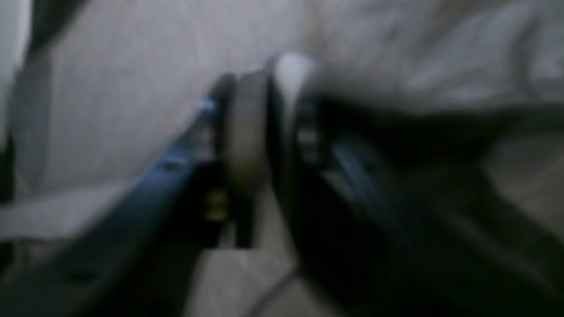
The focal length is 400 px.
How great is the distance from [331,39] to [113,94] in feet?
0.911

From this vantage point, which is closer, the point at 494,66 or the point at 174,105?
the point at 494,66

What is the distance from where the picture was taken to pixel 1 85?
60.1cm

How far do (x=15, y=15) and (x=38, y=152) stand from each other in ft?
0.772

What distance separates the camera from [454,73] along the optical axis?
0.561 ft

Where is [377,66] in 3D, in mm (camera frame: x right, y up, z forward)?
(49, 47, 204)

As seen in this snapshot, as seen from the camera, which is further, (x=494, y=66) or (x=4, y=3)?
(x=4, y=3)

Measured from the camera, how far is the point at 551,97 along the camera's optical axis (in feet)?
0.477

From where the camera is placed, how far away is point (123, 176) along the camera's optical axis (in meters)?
0.380

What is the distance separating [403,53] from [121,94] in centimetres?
30.6

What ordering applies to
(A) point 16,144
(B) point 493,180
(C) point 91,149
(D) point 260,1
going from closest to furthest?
(B) point 493,180 < (D) point 260,1 < (C) point 91,149 < (A) point 16,144

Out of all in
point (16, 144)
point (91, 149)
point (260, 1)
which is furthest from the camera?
point (16, 144)

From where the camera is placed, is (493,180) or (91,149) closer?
(493,180)

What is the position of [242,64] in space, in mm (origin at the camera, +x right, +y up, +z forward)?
(-28, 68, 286)

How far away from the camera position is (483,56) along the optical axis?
16.8 centimetres

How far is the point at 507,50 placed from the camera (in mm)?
163

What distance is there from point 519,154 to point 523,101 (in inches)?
0.78

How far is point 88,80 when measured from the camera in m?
0.464

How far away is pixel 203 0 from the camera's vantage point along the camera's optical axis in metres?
0.323

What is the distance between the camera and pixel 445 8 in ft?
0.598

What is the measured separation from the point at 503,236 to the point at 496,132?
37 mm

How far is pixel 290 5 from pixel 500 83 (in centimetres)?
14.6

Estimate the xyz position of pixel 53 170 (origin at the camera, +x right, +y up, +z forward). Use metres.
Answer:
(-0.288, -0.015, 0.499)
